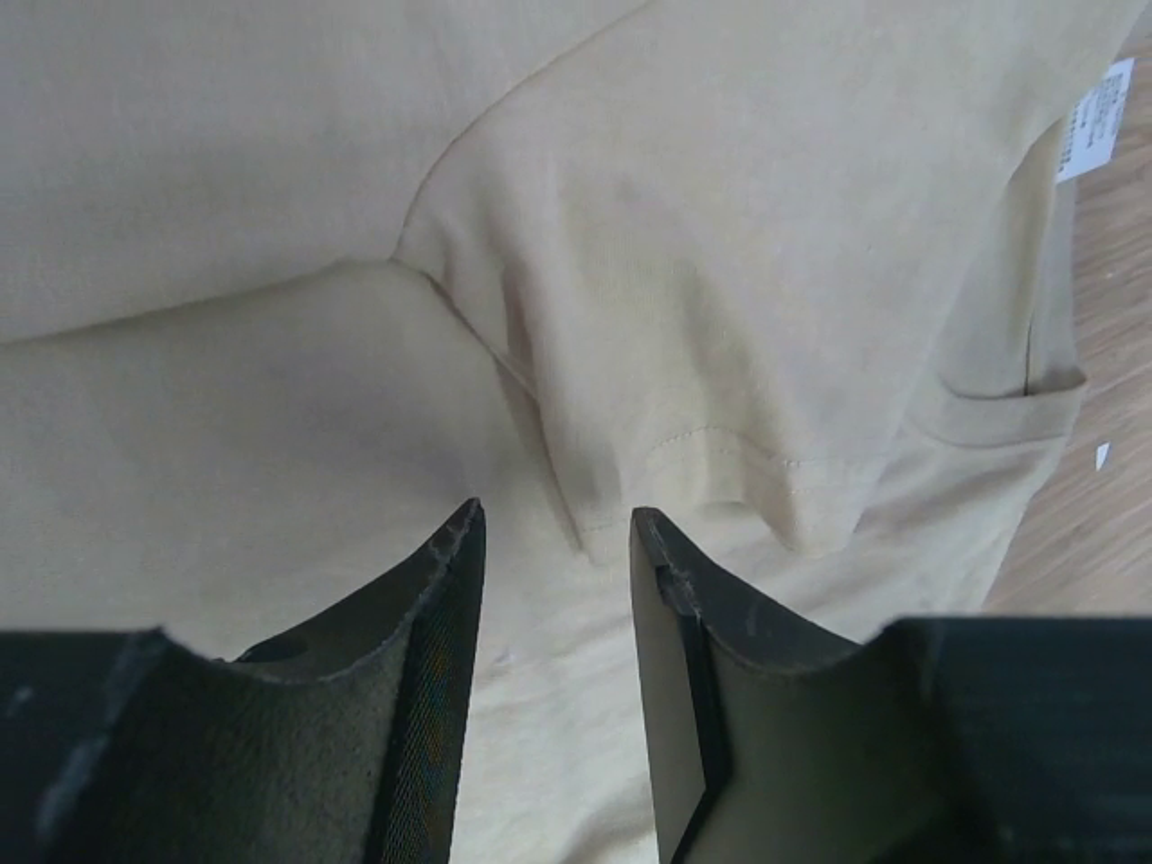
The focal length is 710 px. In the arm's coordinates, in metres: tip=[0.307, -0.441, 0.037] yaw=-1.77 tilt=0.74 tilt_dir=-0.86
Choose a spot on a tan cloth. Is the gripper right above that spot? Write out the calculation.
Tan cloth: at (697, 260)
Spot straight below the gripper: (520, 490)
Gap right in the picture: about 0.044 m
Gap up in the picture: about 0.051 m
Picture right, in the arm's axes = (cos(yaw), sin(yaw)) = (cos(-1.77), sin(-1.77)) = (-0.198, -0.980)
Picture up, in the arm's axes = (-sin(yaw), cos(yaw)) = (0.980, -0.198)
Move = gap right * picture right + gap up * picture up = 0.044 * (-0.198, -0.980) + 0.051 * (0.980, -0.198) = (0.041, -0.053) m
Target = tip + move = (0.307, -0.441) + (0.041, -0.053) = (0.348, -0.494) m
Length of the move = sqrt(0.041^2 + (-0.053)^2) = 0.067 m
Lined up (within 0.02 m)? 0.067 >= 0.02, so no
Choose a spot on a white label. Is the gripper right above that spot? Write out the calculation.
White label: at (1093, 126)
Spot straight below the gripper: (520, 490)
Gap right in the picture: about 0.196 m
Gap up in the picture: about 0.087 m
Picture right, in the arm's axes = (cos(yaw), sin(yaw)) = (cos(-1.77), sin(-1.77)) = (-0.198, -0.980)
Picture up, in the arm's axes = (-sin(yaw), cos(yaw)) = (0.980, -0.198)
Move = gap right * picture right + gap up * picture up = 0.196 * (-0.198, -0.980) + 0.087 * (0.980, -0.198) = (0.046, -0.209) m
Target = tip + move = (0.307, -0.441) + (0.046, -0.209) = (0.353, -0.650) m
Length of the move = sqrt(0.046^2 + (-0.209)^2) = 0.214 m
Lined up (within 0.02 m)? 0.214 >= 0.02, so no
